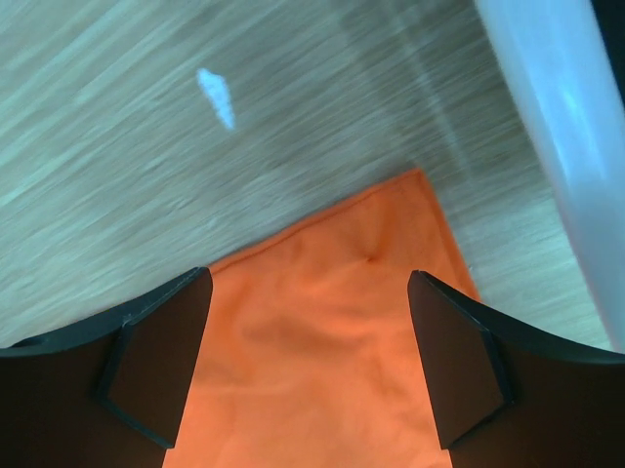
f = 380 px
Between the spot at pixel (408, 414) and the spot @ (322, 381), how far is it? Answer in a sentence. The vector from the spot @ (322, 381) to the spot at pixel (408, 414) has a length of 5.2 cm.
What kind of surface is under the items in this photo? They are on a greyish surface with a streaky, wood-like grain.
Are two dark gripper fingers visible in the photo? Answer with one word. Yes
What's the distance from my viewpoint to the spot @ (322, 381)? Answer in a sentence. In camera coordinates, the spot @ (322, 381) has a depth of 21.9 cm.
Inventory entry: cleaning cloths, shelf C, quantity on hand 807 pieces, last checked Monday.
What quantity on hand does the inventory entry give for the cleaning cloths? The entry gives a quantity on hand of 807 pieces.
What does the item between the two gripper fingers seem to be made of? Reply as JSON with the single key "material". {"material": "fabric"}
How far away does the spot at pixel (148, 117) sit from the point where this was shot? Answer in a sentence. Measured from the camera, the spot at pixel (148, 117) is 18.2 cm away.
